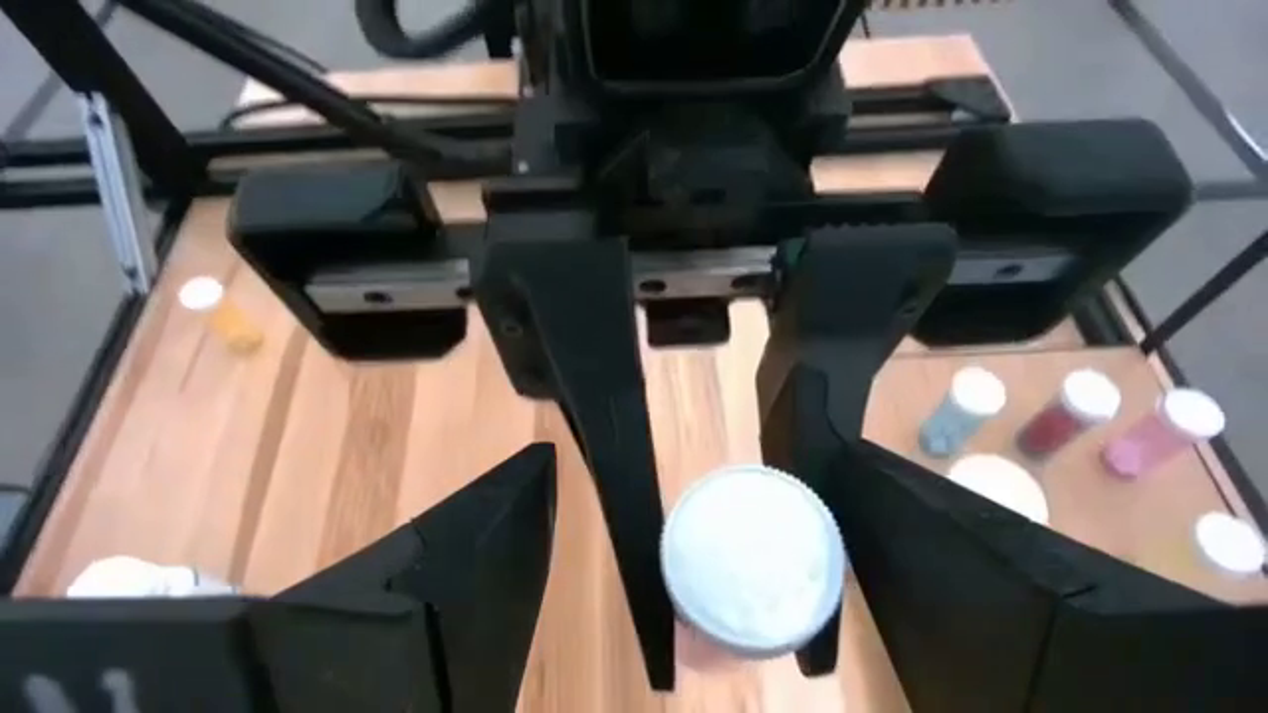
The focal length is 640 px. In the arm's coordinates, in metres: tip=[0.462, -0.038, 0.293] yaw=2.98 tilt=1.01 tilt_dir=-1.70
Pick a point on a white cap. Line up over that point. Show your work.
White cap: at (749, 541)
Where the gripper would land: below the picture
Gap right in the picture ≈ 0.006 m
Gap up in the picture ≈ -0.015 m (measured in the arm's xy plane; from this camera angle, the point appears above the landing spot)
Picture right, in the arm's axes = (cos(yaw), sin(yaw)) = (cos(2.98), sin(2.98)) = (-0.987, 0.161)
Picture up, in the arm's axes = (-sin(yaw), cos(yaw)) = (-0.161, -0.987)
Move = gap right × picture right + gap up × picture up = 0.006 × (-0.987, 0.161) + (-0.015) × (-0.161, -0.987) = (-0.004, 0.016) m
Goal = tip + move = (0.462, -0.038) + (-0.004, 0.016) = (0.458, -0.022) m
Distance to move = √((-0.004)² + 0.016²) = 0.016 m
Lined up before the move (within 0.02 m)? 0.016 < 0.02, so yes
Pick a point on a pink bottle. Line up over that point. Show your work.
Pink bottle: at (1185, 418)
Where the gripper would land: below the picture
Gap right in the picture ≈ 0.253 m
Gap up in the picture ≈ 0.118 m
Picture right, in the arm's axes = (cos(yaw), sin(yaw)) = (cos(2.98), sin(2.98)) = (-0.987, 0.161)
Picture up, in the arm's axes = (-sin(yaw), cos(yaw)) = (-0.161, -0.987)
Move = gap right × picture right + gap up × picture up = 0.253 × (-0.987, 0.161) + 0.118 × (-0.161, -0.987) = (-0.269, -0.076) m
Goal = tip + move = (0.462, -0.038) + (-0.269, -0.076) = (0.193, -0.114) m
Distance to move = √((-0.269)² + (-0.076)²) = 0.280 m
Lined up before the move (within 0.02 m)? 0.280 ≥ 0.02, so no
